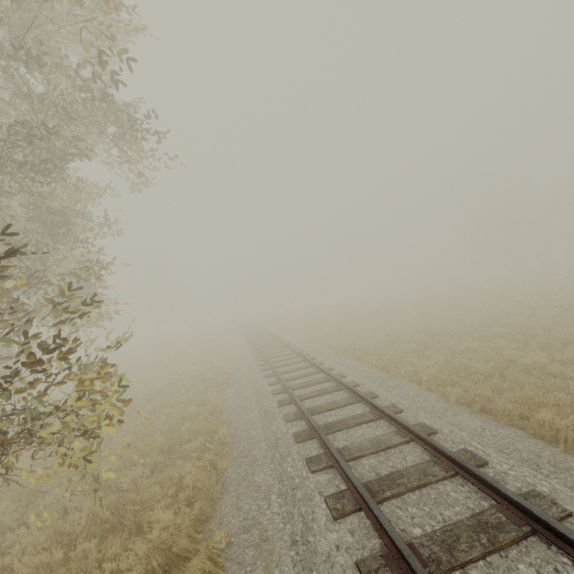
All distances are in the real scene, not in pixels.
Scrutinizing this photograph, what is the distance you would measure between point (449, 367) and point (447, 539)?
312 inches

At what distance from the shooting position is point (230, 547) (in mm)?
3959

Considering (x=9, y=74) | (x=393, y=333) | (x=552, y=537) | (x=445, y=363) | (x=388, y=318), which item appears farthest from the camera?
(x=388, y=318)

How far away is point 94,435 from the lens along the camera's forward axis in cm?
404

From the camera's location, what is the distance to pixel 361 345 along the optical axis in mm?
14711

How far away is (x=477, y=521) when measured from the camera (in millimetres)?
3355

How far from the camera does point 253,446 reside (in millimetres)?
6480

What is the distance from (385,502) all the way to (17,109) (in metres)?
8.92

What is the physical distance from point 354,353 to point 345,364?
1.27 m

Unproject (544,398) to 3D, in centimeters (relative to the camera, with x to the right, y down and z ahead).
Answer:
(558, 242, 621)

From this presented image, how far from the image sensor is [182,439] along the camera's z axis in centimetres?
771

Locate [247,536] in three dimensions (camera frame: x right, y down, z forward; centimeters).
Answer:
(-56, 349, 402)

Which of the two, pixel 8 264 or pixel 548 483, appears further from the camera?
pixel 8 264

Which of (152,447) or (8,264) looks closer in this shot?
(8,264)

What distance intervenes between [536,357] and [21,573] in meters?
12.0

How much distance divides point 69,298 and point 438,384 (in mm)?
9115

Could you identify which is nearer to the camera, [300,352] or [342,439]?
[342,439]

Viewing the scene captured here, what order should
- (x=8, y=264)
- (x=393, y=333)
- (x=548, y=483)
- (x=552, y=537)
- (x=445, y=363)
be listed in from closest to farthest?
(x=552, y=537)
(x=548, y=483)
(x=8, y=264)
(x=445, y=363)
(x=393, y=333)

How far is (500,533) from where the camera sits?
3164 mm
